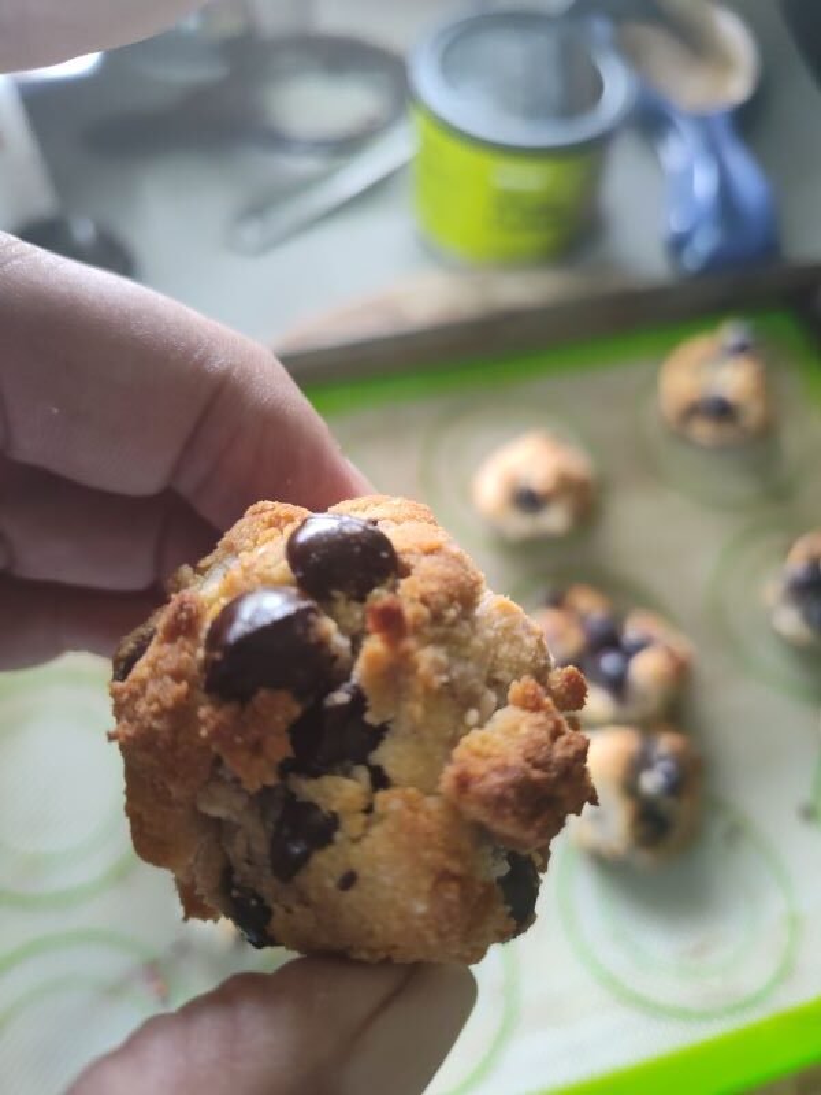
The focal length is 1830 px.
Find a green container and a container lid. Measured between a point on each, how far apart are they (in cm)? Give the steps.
Green container: pixel (512, 132), depth ≈ 77.6 cm
Container lid: pixel (524, 80), depth ≈ 82.2 cm
Difference in the image plane ≈ 3.5 cm
Depth difference = 82.2 - 77.6 = 4.6 cm
Straight-line distance = √(difference in the image plane² + depth difference²) = √(3.5² + 4.6²) = 5.8 cm
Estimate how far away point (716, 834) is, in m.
0.685
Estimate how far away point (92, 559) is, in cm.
62.8
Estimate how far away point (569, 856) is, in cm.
67.7
